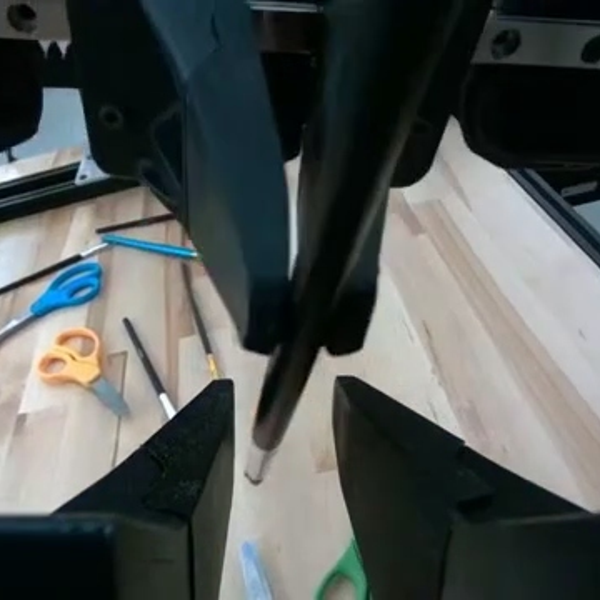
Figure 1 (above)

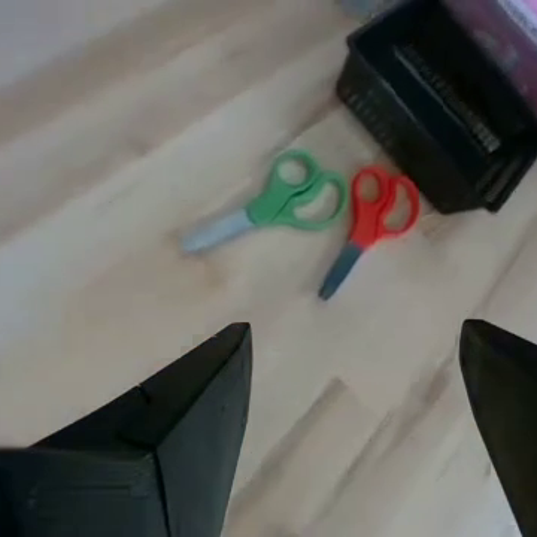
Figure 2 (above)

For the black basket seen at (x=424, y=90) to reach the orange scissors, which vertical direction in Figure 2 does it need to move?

down

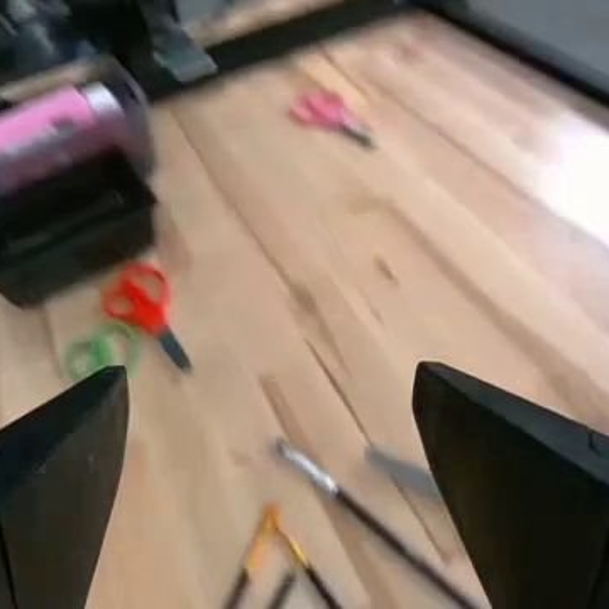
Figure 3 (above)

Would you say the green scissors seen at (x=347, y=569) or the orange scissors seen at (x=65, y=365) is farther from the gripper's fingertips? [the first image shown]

the orange scissors

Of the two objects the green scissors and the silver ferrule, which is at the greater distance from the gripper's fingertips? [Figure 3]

the green scissors

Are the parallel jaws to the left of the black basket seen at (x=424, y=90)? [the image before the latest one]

yes

